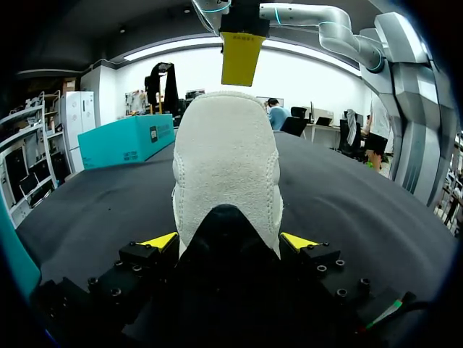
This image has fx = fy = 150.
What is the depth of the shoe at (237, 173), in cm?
8.1
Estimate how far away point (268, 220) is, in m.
0.08
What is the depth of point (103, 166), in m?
0.39
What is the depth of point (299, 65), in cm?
253.6
